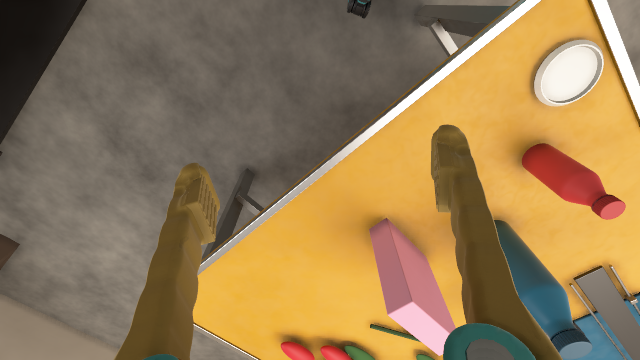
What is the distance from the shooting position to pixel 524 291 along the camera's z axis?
524mm

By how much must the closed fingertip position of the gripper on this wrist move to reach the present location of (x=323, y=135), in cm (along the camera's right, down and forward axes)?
(1.6, -19.5, 119.6)

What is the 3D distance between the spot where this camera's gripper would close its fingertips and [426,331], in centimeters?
47.0

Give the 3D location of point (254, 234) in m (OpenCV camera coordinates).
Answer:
(-0.150, 0.125, 0.695)

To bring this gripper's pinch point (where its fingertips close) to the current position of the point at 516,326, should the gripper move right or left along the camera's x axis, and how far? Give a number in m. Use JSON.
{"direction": "right", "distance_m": 0.046}

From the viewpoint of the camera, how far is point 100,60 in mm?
1213

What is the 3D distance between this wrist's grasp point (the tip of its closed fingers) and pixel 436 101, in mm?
440

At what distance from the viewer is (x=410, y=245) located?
679 mm

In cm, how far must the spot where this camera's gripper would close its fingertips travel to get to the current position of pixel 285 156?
126.4

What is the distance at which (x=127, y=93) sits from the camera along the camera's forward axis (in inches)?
50.34

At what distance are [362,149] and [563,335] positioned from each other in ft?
1.422

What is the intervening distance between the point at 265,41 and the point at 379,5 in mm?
447

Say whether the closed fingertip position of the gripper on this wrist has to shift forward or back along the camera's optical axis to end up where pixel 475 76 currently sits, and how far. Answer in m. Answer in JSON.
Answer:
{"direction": "forward", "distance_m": 0.343}

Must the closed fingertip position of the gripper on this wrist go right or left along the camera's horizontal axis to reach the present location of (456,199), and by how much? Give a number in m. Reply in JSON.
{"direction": "right", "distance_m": 0.053}

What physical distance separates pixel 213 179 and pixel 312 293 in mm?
908

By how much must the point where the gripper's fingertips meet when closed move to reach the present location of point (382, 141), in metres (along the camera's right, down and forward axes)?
(0.120, -0.067, 0.403)

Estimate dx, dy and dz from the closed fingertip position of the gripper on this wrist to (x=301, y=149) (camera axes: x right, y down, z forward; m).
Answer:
(-0.085, -0.135, 1.231)

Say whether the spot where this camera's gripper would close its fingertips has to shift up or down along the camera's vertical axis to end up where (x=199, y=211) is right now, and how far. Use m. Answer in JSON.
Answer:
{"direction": "down", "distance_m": 0.022}

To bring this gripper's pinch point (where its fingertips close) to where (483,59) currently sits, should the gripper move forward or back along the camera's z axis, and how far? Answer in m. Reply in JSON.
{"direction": "forward", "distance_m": 0.329}

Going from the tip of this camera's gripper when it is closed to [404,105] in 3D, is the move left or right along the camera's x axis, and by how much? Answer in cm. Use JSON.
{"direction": "right", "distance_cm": 15.1}
